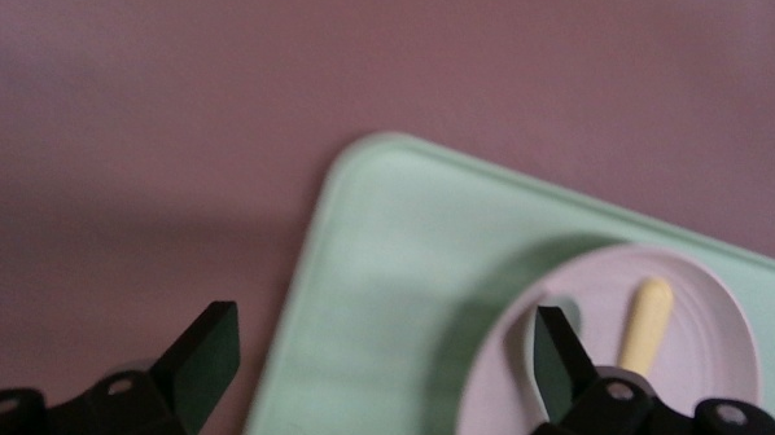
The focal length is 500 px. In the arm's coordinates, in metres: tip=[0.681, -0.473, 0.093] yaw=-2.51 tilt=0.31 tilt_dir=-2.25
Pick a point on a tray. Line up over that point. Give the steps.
Tray: pixel (428, 236)
Spot straight below the gripper: (345, 267)
Gap right in the picture ≈ 0.044 m
Gap up in the picture ≈ 0.013 m
Picture right, in the arm's axes = (cos(yaw), sin(yaw)) = (cos(-2.51), sin(-2.51)) = (-0.807, -0.590)
Picture up, in the arm's axes = (-sin(yaw), cos(yaw)) = (0.590, -0.807)
Move = gap right * picture right + gap up * picture up = 0.044 * (-0.807, -0.590) + 0.013 * (0.590, -0.807) = (-0.028, -0.036) m
Goal = tip + move = (0.681, -0.473) + (-0.028, -0.036) = (0.653, -0.509) m
Distance to move = sqrt((-0.028)^2 + (-0.036)^2) = 0.046 m
Already lined up (within 0.02 m)? 0.046 >= 0.02, so no
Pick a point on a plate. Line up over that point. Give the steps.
Plate: pixel (706, 357)
Spot straight below the gripper: (345, 267)
Gap right in the picture ≈ 0.209 m
Gap up in the picture ≈ -0.068 m
Picture right, in the arm's axes = (cos(yaw), sin(yaw)) = (cos(-2.51), sin(-2.51)) = (-0.807, -0.590)
Picture up, in the arm's axes = (-sin(yaw), cos(yaw)) = (0.590, -0.807)
Move = gap right * picture right + gap up * picture up = 0.209 * (-0.807, -0.590) + (-0.068) * (0.590, -0.807) = (-0.209, -0.068) m
Goal = tip + move = (0.681, -0.473) + (-0.209, -0.068) = (0.472, -0.541) m
Distance to move = sqrt((-0.209)^2 + (-0.068)^2) = 0.220 m
Already lined up (within 0.02 m)? 0.220 >= 0.02, so no
